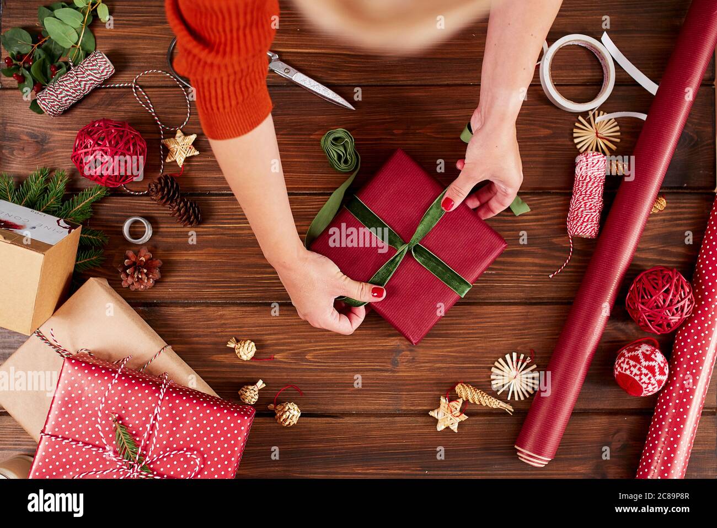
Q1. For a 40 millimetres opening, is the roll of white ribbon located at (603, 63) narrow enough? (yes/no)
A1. no

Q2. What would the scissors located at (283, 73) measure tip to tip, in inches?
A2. 8.3

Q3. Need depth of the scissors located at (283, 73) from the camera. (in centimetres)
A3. 66.3

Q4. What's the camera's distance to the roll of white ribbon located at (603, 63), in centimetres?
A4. 67.1

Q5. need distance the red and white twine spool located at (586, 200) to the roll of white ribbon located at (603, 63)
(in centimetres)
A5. 15.6

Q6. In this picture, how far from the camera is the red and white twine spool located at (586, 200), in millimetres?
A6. 647

